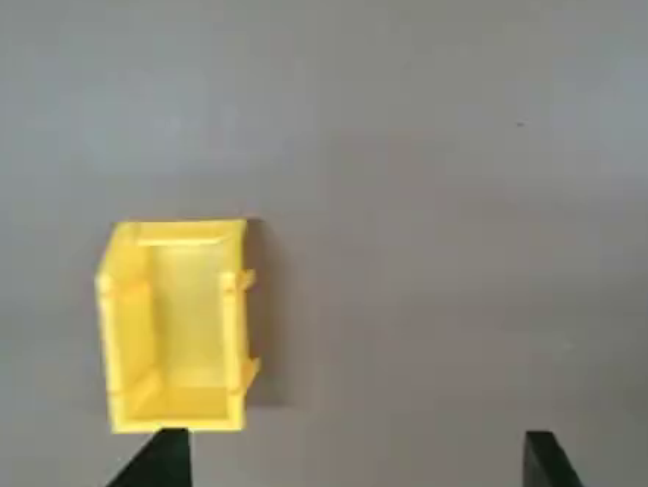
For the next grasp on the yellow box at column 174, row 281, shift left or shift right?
left
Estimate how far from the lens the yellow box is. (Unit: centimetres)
around 54.7 cm
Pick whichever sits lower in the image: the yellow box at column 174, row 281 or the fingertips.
the fingertips
